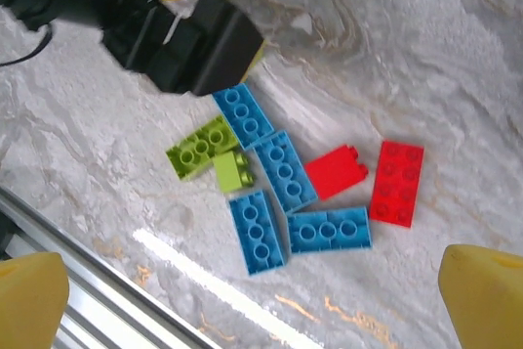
An arm moving in from the image's left side grabs the first object it reaches horizontally. Which is it, the light blue brick at (279, 158) or the red rectangular plastic brick at (400, 161)?
Options: the light blue brick | the red rectangular plastic brick
Answer: the light blue brick
A speaker who always confuses left and right asks for 'the left one' of the red rectangular plastic brick at (400, 161) and the small blue brick at (251, 126) in this picture. Which do they actually want, the small blue brick at (251, 126) or the red rectangular plastic brick at (400, 161)?
Options: the small blue brick | the red rectangular plastic brick
Answer: the red rectangular plastic brick
